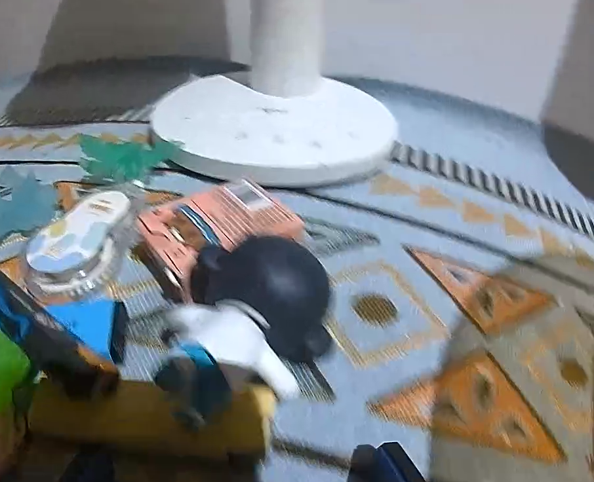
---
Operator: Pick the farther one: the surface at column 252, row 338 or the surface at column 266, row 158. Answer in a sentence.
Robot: For the surface at column 252, row 338 versus the surface at column 266, row 158, the deeper object is the surface at column 266, row 158.
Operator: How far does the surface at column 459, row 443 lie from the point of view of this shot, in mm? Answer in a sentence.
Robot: From the viewpoint of this photo, the surface at column 459, row 443 is 115 mm away.
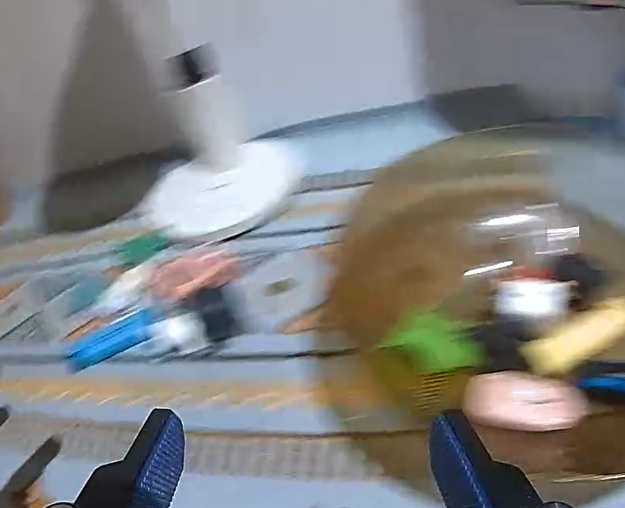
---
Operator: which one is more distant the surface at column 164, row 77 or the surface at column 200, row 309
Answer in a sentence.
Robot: Between the surface at column 164, row 77 and the surface at column 200, row 309, the one lying at greater depth is the surface at column 164, row 77.
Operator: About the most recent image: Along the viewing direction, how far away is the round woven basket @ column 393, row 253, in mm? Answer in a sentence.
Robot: Seen from the camera, the round woven basket @ column 393, row 253 lies at a depth of 315 mm.
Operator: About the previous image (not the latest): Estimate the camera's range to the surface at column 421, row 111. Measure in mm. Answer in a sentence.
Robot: The distance from the camera to the surface at column 421, row 111 is 303 mm.
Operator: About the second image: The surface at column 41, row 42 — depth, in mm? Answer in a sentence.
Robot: The depth at the surface at column 41, row 42 is 473 mm.
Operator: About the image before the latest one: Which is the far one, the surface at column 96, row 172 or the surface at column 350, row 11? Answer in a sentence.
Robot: Of the pair the surface at column 96, row 172 and the surface at column 350, row 11, the one farther out is the surface at column 350, row 11.
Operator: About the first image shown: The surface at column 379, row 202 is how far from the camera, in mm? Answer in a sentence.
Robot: The range from the camera to the surface at column 379, row 202 is 209 mm.
